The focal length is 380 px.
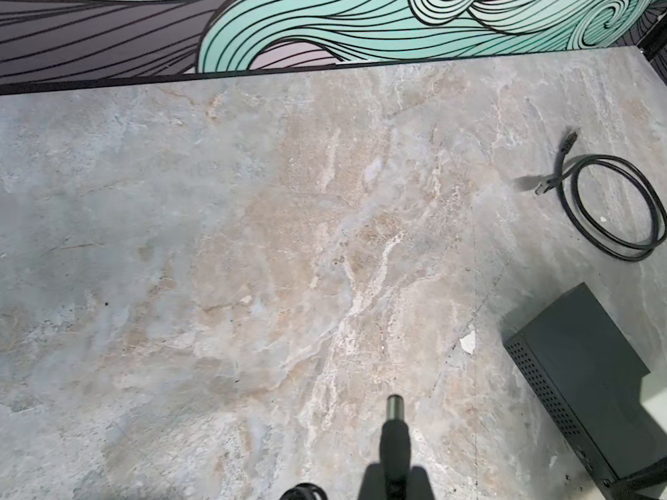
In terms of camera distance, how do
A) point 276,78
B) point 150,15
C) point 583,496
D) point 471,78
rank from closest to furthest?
point 583,496
point 150,15
point 276,78
point 471,78

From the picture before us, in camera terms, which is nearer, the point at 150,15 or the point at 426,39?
the point at 150,15

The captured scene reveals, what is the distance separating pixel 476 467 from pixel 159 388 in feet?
0.78

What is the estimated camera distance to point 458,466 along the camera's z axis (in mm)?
274

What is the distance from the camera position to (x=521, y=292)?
350 millimetres

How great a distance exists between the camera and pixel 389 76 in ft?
1.46

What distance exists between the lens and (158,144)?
0.35m

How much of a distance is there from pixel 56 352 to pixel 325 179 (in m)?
0.23

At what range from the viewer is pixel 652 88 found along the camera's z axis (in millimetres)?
554

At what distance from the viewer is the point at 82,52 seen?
373 mm

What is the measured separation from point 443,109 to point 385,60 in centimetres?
10.3

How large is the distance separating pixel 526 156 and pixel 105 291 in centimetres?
43.9

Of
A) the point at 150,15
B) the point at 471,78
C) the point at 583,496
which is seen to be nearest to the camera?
the point at 583,496

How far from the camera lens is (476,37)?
50.2 centimetres

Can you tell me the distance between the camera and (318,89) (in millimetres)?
414

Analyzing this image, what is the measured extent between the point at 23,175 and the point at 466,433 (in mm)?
387

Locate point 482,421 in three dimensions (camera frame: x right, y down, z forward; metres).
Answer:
(0.124, 0.133, 0.291)

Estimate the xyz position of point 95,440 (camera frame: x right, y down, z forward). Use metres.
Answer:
(-0.145, 0.112, 0.255)

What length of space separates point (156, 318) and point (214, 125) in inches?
6.82

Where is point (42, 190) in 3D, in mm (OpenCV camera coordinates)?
(-212, -41, 320)

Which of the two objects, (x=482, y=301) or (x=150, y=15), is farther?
(x=150, y=15)

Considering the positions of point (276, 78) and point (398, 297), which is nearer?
point (398, 297)

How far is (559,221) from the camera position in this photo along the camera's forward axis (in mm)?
399
